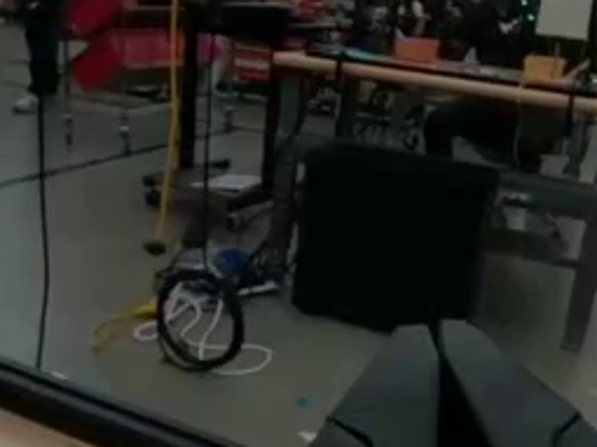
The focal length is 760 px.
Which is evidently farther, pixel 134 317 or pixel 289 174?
pixel 289 174

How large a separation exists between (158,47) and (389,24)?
4.540ft

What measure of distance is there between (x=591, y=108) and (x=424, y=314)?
2.658 ft

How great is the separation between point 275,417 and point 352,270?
65.8cm

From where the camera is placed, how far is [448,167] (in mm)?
2274

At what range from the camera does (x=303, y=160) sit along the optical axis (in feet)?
8.162

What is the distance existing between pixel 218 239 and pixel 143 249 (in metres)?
0.291

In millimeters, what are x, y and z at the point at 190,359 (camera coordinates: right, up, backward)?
(-296, -377, -2143)

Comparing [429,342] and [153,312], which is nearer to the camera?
[429,342]

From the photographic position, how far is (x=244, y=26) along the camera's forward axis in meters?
3.073

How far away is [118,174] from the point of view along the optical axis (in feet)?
12.910

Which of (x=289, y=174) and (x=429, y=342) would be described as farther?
(x=289, y=174)

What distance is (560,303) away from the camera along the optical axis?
2.853 m

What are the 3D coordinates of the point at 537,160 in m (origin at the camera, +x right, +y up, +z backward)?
(0.838, 0.222, -2.635)

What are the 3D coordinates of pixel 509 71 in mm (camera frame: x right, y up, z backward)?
(761, 548, -2713)

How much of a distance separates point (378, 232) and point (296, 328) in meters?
0.406

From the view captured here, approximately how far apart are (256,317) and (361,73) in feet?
2.859

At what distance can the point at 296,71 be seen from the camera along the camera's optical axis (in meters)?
2.643

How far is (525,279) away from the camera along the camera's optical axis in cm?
305.9

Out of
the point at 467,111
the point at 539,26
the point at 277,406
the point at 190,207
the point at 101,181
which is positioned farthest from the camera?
the point at 101,181

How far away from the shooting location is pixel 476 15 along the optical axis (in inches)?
112.70

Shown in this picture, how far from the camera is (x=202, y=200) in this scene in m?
3.154

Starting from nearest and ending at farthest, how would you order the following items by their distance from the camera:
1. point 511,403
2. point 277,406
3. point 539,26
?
point 511,403
point 277,406
point 539,26
